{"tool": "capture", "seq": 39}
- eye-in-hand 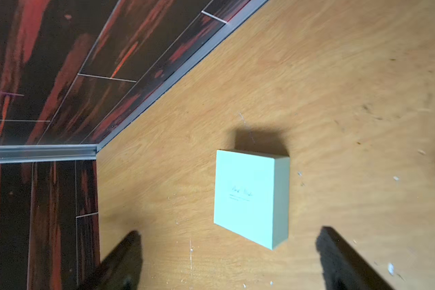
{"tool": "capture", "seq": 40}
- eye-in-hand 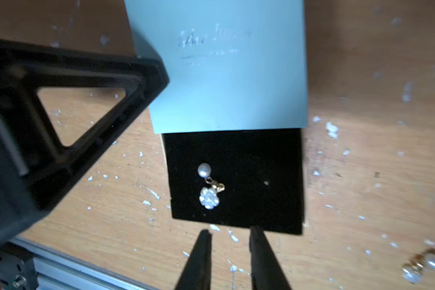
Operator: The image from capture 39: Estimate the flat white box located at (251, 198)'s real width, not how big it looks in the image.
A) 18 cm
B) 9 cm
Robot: B
